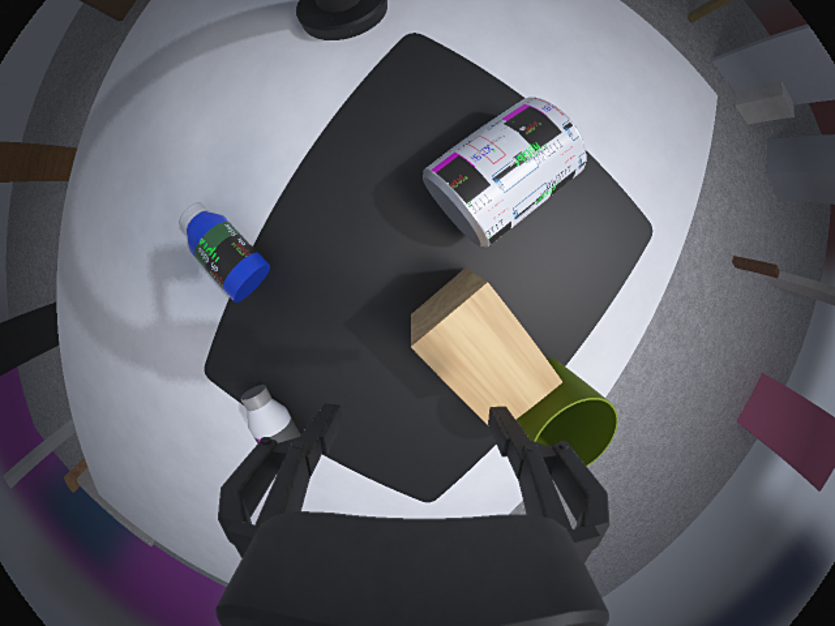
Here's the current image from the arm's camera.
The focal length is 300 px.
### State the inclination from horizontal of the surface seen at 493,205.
Around 20 deg.

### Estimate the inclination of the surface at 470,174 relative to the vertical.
Around 70 deg.

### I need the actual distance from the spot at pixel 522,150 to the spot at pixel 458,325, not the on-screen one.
Around 12.2 cm.

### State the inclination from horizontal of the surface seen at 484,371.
Around 0 deg.

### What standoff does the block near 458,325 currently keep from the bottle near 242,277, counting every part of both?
Around 13.3 cm.

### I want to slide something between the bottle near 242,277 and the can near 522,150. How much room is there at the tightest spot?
Around 14.6 cm.

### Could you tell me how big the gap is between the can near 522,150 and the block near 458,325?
Around 2.1 cm.

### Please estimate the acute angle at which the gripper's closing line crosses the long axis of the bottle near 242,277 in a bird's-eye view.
Around 45 deg.

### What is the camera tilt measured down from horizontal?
Around 75 deg.

